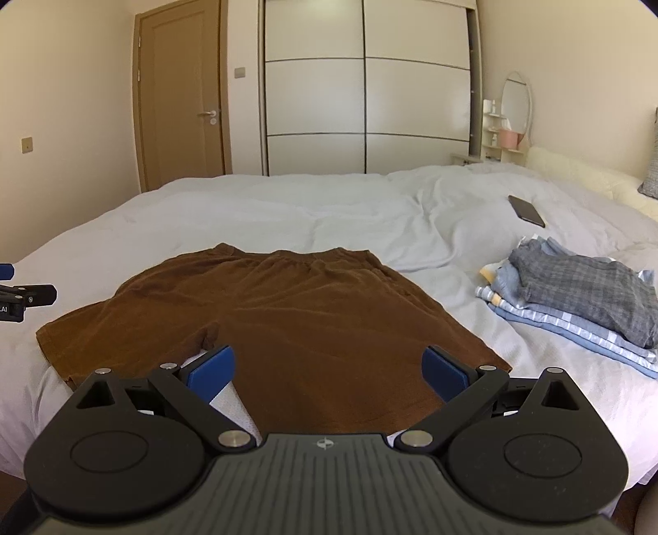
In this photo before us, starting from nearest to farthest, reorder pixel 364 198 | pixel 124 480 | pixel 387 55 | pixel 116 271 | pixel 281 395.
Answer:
pixel 124 480 < pixel 281 395 < pixel 116 271 < pixel 364 198 < pixel 387 55

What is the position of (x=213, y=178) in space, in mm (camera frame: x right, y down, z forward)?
(-546, -489, 1336)

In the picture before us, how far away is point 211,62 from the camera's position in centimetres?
178.4

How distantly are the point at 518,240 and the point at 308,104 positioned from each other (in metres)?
2.043

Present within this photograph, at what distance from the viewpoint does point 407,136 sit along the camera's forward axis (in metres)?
2.123

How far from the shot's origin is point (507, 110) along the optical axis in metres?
1.631

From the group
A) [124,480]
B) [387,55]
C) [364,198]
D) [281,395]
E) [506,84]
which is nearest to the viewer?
[124,480]

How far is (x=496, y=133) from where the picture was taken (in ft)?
5.929

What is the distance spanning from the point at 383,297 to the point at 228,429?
0.308 meters

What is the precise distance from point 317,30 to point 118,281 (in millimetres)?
2302

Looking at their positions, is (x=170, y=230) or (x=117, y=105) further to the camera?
(x=117, y=105)

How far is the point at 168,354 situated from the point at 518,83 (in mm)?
2318

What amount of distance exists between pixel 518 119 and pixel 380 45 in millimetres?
1145

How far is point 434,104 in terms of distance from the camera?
1.982m

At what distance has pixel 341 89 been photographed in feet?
6.502

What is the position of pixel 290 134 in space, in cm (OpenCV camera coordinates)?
(-29.1, -112.9, 216.5)

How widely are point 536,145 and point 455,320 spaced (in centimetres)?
177.8

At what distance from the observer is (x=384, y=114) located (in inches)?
80.89

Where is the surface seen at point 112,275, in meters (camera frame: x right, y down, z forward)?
(-0.422, -0.010, 0.494)

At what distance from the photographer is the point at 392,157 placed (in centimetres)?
220.6

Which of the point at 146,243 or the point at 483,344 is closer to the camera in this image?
the point at 483,344

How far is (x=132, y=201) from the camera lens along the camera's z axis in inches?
40.81

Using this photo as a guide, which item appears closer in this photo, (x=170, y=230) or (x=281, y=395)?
(x=281, y=395)
